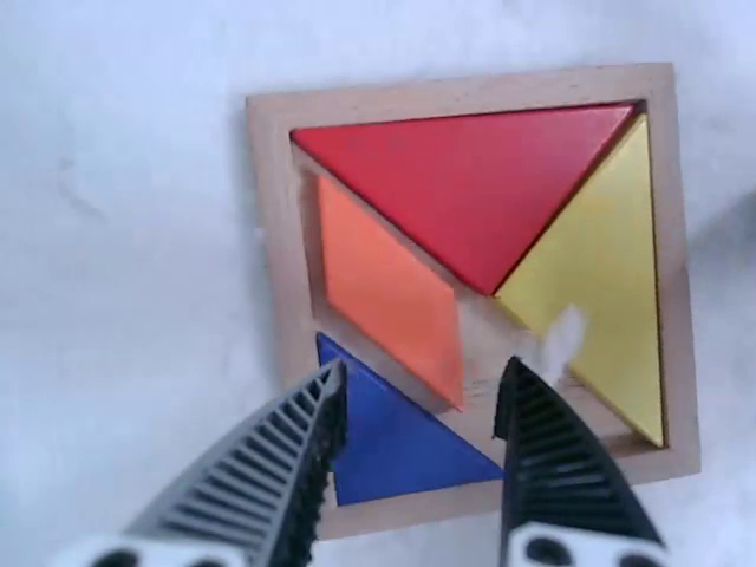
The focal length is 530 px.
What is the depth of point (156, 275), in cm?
14.6
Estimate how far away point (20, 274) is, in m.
0.142
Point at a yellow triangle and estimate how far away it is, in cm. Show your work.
Pixel: (597, 284)
Edge pixels: (499, 288), (656, 280)
Size in pixels = sqrt((656 - 499)**2 + (288 - 280)**2) = 157 px
Actual size ~ 4.9 cm
Depth = focal length * actual size / size in pixels = 530 * 4.9 / 157 = 16.5 cm
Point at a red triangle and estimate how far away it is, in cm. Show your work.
Pixel: (473, 178)
Edge pixels: (465, 114), (481, 292)
Size in pixels = sqrt((481 - 465)**2 + (292 - 114)**2) = 179 px
Actual size ~ 5.1 cm
Depth = focal length * actual size / size in pixels = 530 * 5.1 / 179 = 15.1 cm
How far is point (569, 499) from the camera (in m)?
0.086
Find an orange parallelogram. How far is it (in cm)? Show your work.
Pixel: (383, 288)
Edge pixels: (357, 326), (419, 260)
Size in pixels = sqrt((419 - 357)**2 + (326 - 260)**2) = 91 px
Actual size ~ 2.6 cm
Depth = focal length * actual size / size in pixels = 530 * 2.6 / 91 = 15.1 cm
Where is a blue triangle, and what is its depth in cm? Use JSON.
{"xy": [390, 437], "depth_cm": 15.3}
